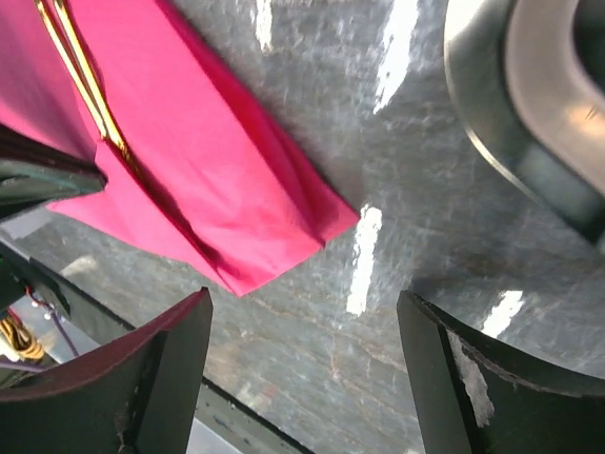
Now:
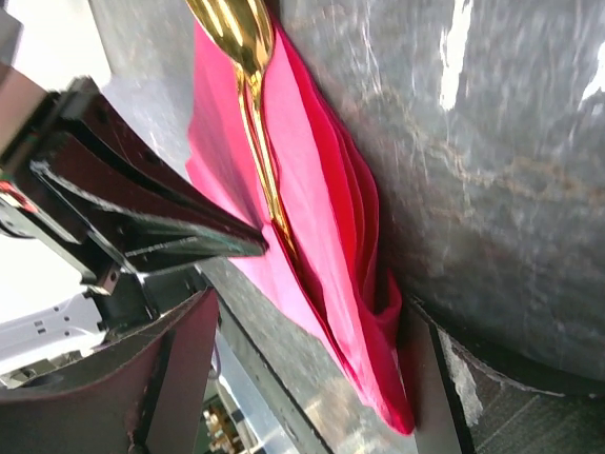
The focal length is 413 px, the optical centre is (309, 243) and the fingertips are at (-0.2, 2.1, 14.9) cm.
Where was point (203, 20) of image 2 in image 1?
out of view
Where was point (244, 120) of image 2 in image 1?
[48, 24]
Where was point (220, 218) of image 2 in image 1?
[39, 151]
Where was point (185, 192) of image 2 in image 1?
out of view
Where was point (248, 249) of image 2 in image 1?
[84, 184]
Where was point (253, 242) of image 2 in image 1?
[87, 175]
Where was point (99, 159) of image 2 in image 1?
out of view
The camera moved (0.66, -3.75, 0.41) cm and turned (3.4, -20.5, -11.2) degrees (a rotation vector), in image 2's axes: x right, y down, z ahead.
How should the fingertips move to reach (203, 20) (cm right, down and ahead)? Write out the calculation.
Same point in image 1: out of view, so can't triangulate
Depth: about 14.4 cm
Right of the camera = (x - centre x) * depth / focal length = (203 - 309) * 14.4 / 413 = -3.7 cm
Down from the camera = (y - centre y) * depth / focal length = (20 - 243) * 14.4 / 413 = -7.8 cm
Offset = (right, down, depth) - fingertips = (-3.7, -7.8, 14.4) - (-0.2, 2.1, 14.9) = (-3.5, -9.9, -0.5) cm
Between the fingers? no
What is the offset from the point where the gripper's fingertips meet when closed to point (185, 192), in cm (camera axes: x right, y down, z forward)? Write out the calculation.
Same point in image 1: out of view, so can't triangulate
Depth: about 22.5 cm
Right of the camera = (x - centre x) * depth / focal length = (185 - 309) * 22.5 / 413 = -6.8 cm
Down from the camera = (y - centre y) * depth / focal length = (192 - 243) * 22.5 / 413 = -2.8 cm
Offset = (right, down, depth) - fingertips = (-6.8, -2.8, 22.5) - (-0.2, 2.1, 14.9) = (-6.6, -4.9, 7.6) cm
Between the fingers? no
